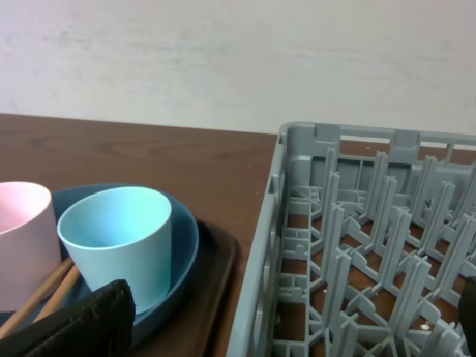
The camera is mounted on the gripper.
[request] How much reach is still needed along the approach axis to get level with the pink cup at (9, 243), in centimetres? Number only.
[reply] 12
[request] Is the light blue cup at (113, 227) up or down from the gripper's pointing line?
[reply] down
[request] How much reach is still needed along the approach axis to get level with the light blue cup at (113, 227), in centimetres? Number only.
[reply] 17
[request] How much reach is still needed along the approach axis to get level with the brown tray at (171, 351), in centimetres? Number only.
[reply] 10
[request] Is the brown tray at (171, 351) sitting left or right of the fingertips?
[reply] left
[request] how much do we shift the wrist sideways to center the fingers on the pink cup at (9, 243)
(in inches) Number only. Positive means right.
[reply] -8
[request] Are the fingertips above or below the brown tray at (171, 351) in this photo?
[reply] above
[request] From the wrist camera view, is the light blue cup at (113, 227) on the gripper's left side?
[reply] yes
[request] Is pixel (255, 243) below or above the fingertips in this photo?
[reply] above
